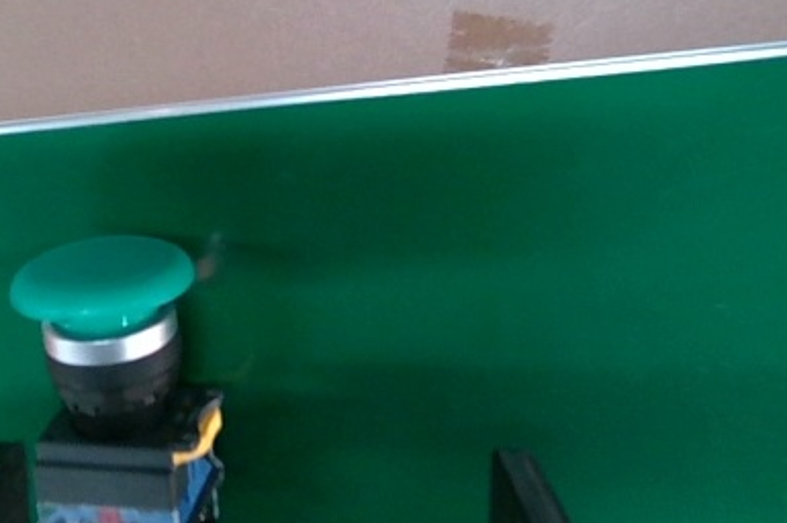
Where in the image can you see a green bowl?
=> There isn't a green bowl in this view.
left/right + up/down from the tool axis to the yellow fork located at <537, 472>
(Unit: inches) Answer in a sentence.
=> I can't spot any yellow fork.
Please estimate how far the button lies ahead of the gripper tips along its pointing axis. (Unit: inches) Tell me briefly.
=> Still 0.5 in.
